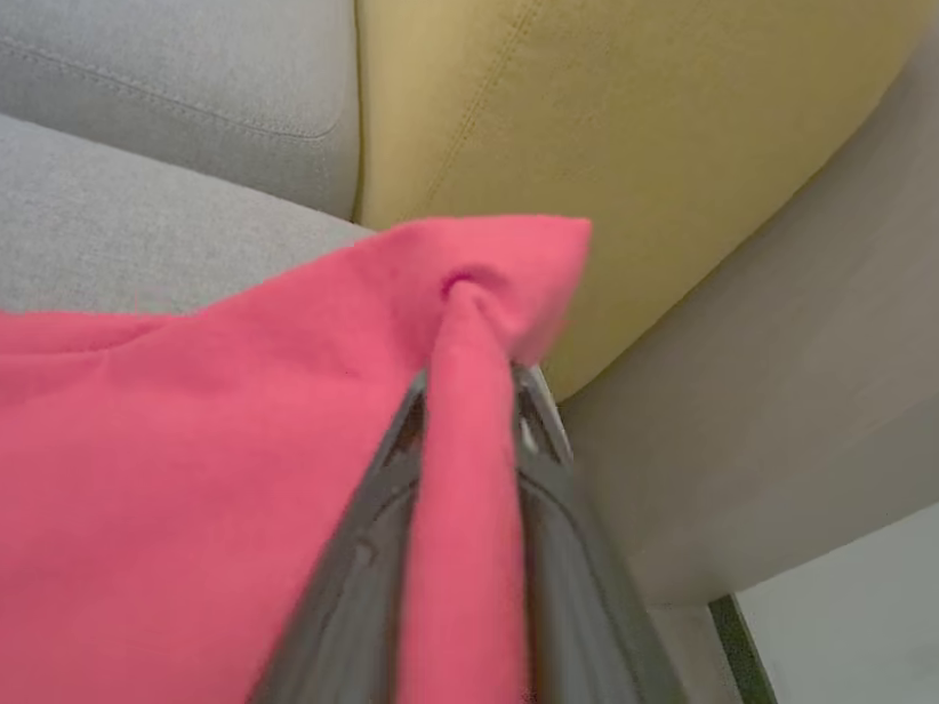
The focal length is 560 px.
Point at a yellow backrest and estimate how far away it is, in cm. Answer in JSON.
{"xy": [624, 53], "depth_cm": 34.8}
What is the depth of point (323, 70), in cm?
48.4
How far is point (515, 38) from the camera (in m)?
0.354
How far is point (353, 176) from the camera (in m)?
0.485
